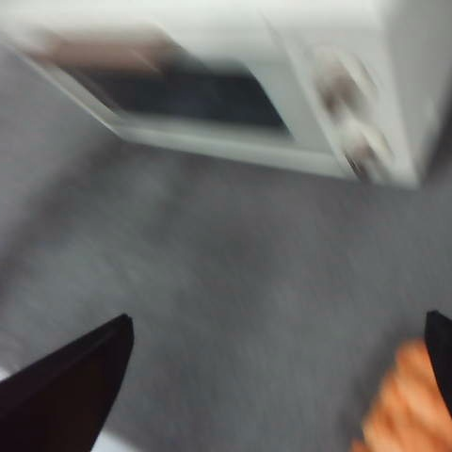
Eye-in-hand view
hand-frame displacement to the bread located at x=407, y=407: right: 77 millimetres, then down: 125 millimetres, then forward: 97 millimetres
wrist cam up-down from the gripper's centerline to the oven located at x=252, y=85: up: 56 millimetres
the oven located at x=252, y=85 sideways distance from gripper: left: 19 millimetres
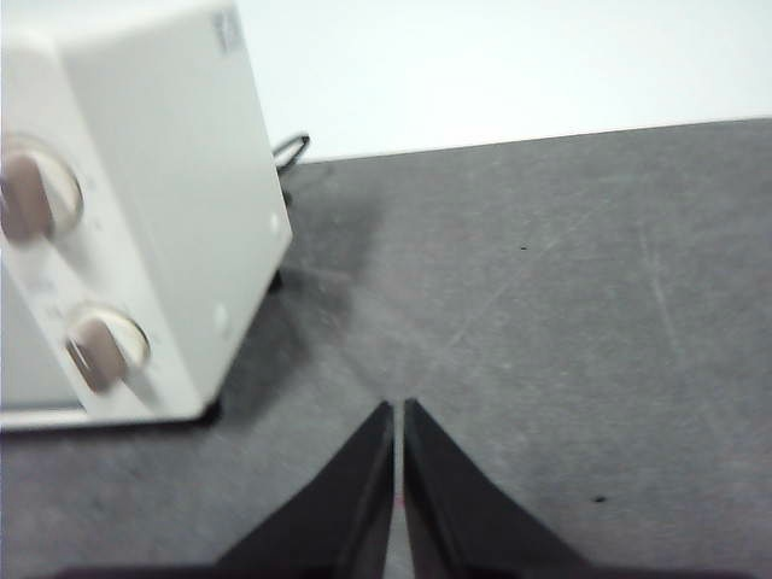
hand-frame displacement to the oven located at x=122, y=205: left: 111 millimetres, then up: 24 millimetres, then forward: 113 millimetres
